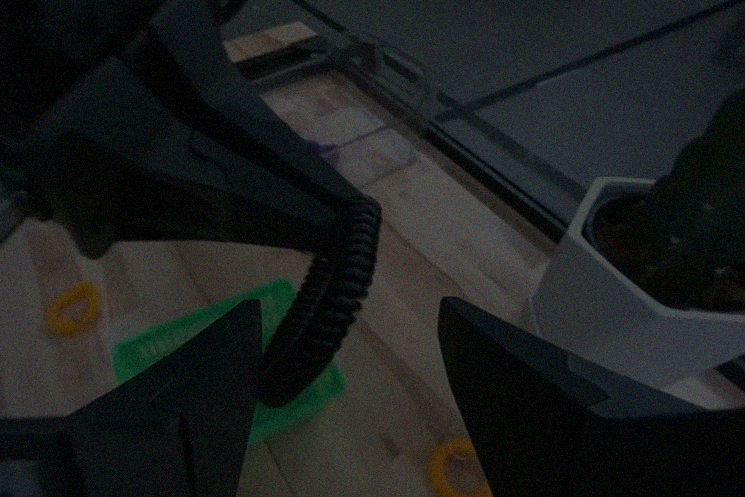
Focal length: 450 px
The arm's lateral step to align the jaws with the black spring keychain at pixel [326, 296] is 0.8 cm to the left.
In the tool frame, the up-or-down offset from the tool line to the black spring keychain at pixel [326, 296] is 0.9 cm up.
